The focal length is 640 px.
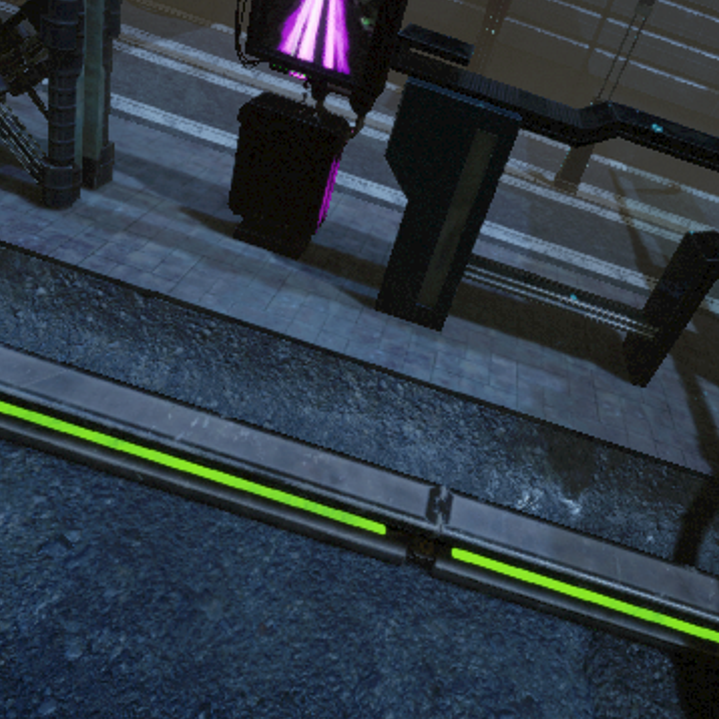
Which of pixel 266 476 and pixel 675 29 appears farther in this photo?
pixel 675 29

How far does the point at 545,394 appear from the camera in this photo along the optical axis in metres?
9.22

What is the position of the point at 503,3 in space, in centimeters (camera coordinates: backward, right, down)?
(-1731, 417, -1038)

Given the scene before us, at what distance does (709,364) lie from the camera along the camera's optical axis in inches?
436

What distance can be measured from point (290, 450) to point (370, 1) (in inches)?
231

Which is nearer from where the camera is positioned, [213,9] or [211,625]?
[211,625]

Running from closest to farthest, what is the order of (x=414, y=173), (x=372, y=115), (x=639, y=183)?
(x=414, y=173), (x=372, y=115), (x=639, y=183)

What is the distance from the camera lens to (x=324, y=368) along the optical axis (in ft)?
29.3

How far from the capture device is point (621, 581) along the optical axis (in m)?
7.43

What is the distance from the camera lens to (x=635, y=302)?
12.3 metres

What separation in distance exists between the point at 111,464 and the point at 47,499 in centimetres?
69

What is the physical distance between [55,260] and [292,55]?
167 inches

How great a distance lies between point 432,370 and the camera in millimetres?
9033

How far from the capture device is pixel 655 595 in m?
7.39

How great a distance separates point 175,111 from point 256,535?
396 inches

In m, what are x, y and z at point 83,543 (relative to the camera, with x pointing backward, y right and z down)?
(-7.24, -2.80, 1.84)

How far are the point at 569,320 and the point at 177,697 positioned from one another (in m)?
8.04

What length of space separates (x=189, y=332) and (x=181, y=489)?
2.20 m

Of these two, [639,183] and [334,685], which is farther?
[639,183]

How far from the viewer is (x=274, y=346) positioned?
29.4ft

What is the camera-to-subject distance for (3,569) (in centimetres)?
687

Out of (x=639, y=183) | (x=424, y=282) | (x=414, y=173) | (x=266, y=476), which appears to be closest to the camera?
(x=266, y=476)

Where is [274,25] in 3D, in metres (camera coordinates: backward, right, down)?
(-8.54, -1.16, -4.62)
